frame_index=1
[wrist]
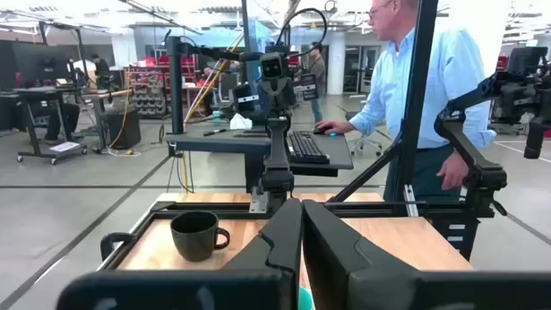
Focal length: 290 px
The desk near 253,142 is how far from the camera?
3ft.
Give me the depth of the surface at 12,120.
Roughly 11ft from the viewpoint.
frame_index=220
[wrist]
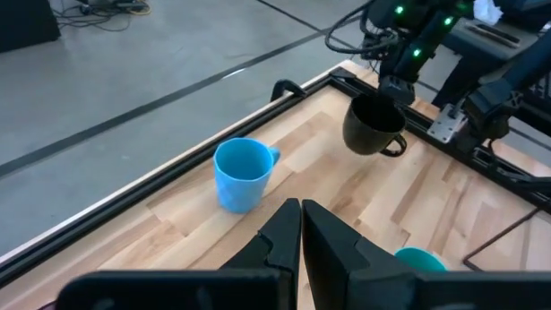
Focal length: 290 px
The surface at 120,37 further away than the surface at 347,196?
yes
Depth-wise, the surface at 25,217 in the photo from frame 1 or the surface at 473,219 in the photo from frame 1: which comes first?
Looks like the surface at 473,219 in the photo from frame 1.
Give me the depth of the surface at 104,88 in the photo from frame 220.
That's 7ft.
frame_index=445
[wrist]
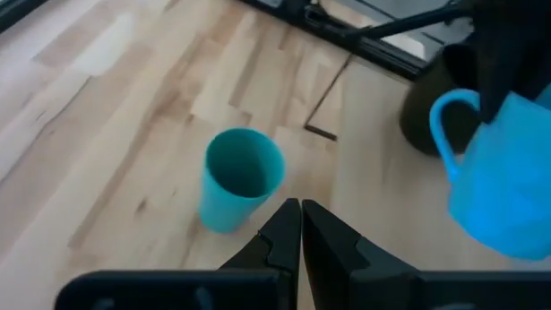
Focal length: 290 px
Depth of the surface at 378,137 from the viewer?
1ft, roughly.
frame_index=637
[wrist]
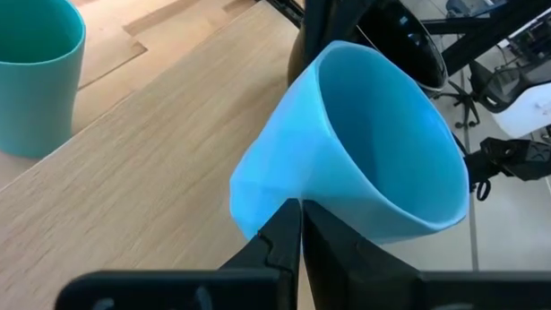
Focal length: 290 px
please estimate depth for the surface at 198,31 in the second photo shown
About 9ft from the camera.
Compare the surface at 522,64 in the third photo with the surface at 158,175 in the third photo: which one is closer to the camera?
I'd say the surface at 522,64 in the third photo.
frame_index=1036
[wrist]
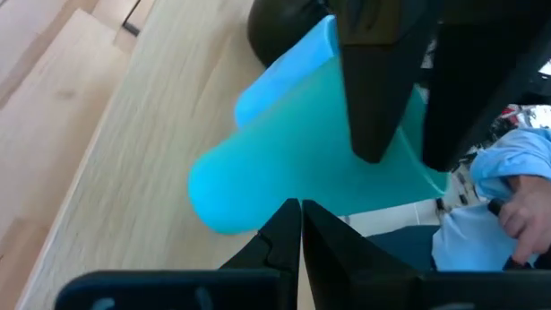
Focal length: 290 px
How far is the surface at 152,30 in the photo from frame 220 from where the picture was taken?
9ft from the camera.
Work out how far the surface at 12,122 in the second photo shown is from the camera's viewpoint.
It's roughly 6ft from the lens.
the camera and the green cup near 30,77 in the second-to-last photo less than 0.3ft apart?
no
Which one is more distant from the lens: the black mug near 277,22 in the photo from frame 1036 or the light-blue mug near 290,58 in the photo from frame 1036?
It's the black mug.
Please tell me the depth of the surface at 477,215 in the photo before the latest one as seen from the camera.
Around 7ft.
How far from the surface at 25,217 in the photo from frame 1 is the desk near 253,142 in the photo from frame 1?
About 8ft apart.
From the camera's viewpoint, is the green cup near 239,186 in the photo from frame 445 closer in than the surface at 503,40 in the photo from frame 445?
no
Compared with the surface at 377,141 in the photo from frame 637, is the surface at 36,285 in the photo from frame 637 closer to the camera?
yes
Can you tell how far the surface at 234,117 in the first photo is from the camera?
Around 4ft.
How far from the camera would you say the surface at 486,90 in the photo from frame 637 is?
10ft, roughly.
